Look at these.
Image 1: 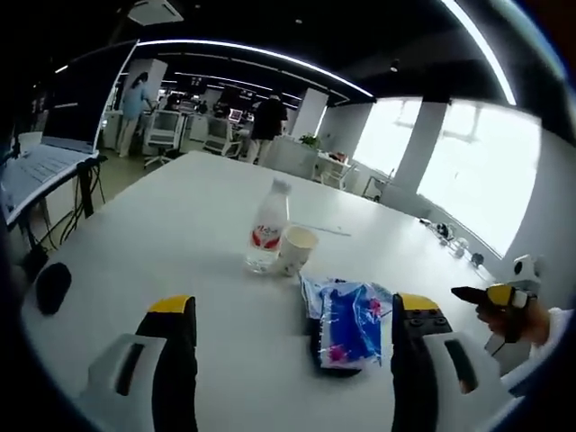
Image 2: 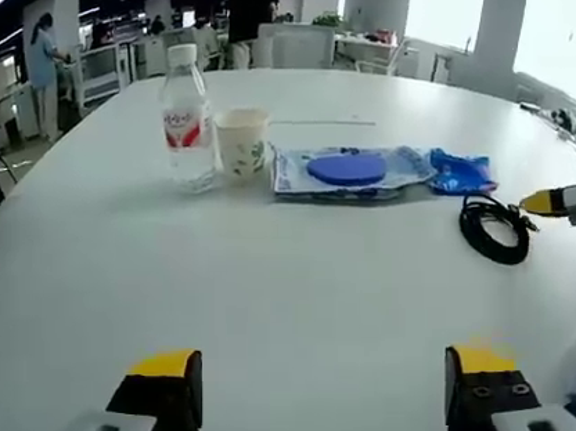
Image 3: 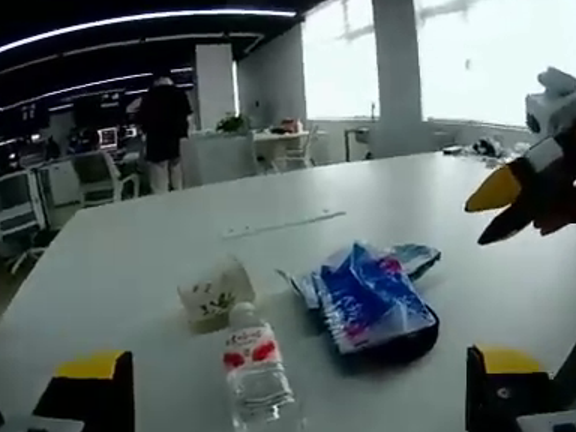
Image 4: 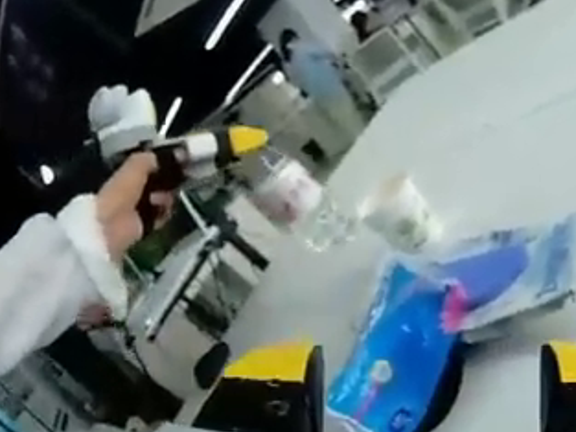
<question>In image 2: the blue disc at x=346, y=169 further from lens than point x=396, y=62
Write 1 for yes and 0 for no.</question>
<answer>0</answer>
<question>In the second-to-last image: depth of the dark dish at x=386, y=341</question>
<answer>0.28 meters</answer>
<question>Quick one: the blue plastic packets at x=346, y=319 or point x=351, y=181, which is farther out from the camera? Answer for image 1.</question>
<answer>point x=351, y=181</answer>
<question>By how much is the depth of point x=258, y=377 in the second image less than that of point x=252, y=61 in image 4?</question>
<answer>5.03 meters</answer>
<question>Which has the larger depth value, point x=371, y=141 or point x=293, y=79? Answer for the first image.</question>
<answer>point x=293, y=79</answer>
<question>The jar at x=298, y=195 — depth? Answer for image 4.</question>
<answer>0.44 meters</answer>
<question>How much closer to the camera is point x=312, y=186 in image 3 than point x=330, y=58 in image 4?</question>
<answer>2.64 meters</answer>
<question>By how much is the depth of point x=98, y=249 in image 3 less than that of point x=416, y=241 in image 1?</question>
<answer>0.21 meters</answer>
